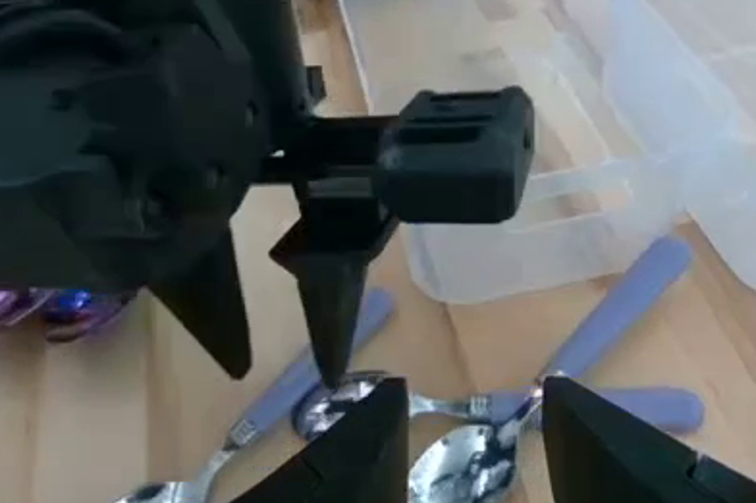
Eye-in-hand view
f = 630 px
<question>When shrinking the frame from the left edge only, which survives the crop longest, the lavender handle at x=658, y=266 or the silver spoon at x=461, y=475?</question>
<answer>the lavender handle</answer>
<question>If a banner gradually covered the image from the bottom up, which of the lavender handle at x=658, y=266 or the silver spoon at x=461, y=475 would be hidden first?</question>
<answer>the silver spoon</answer>
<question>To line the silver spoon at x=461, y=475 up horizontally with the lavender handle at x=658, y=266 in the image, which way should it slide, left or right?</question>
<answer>right</answer>
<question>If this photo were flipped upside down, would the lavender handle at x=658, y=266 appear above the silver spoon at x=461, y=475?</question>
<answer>no</answer>
